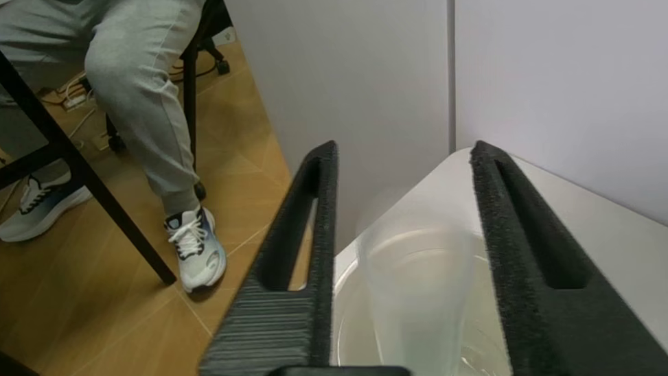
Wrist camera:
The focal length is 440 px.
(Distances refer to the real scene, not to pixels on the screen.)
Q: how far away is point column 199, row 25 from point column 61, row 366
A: 0.98m
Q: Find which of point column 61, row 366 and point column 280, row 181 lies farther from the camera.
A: Point column 280, row 181
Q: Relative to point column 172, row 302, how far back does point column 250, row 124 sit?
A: 0.55m
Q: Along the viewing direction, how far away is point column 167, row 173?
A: 1.16m
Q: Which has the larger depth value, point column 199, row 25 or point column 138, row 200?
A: Point column 138, row 200
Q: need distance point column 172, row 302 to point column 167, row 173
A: 0.35m
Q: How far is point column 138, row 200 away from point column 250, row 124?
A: 0.50m
